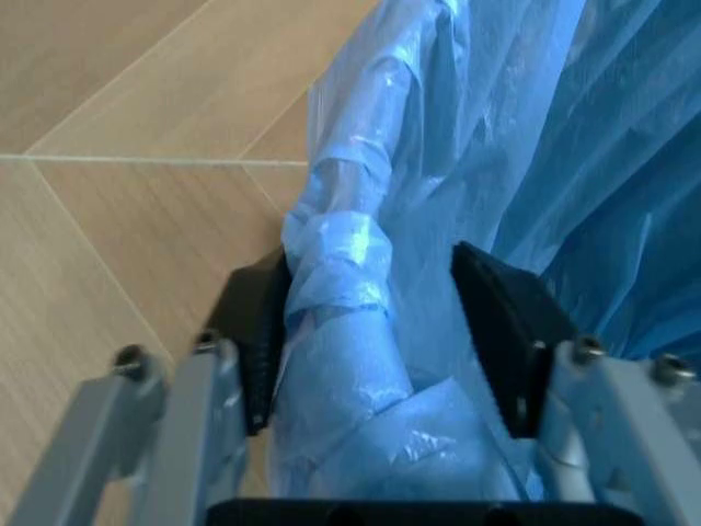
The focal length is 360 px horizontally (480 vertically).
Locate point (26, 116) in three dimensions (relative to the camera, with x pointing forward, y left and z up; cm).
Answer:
(34.4, 31.5, 10.9)

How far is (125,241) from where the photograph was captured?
327mm

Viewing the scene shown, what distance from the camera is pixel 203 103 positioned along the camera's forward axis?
37.4 centimetres

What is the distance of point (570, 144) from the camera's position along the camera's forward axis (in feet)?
0.639

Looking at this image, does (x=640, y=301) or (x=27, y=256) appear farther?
(x=27, y=256)

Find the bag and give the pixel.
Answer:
(362, 330)

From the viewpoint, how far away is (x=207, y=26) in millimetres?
398

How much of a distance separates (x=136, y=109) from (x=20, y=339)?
19.0 centimetres

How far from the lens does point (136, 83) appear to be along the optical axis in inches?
14.58

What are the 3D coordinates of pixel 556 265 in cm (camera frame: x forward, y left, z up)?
(24.3, -14.4, -0.1)

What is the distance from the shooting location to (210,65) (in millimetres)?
387

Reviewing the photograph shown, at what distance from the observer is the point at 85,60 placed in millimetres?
369

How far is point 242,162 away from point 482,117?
10.37 inches

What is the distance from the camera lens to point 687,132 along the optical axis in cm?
17.0

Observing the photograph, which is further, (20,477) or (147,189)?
(147,189)

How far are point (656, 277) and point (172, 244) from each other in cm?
37.3

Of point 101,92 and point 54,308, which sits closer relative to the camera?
point 54,308

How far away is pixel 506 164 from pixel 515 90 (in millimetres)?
30
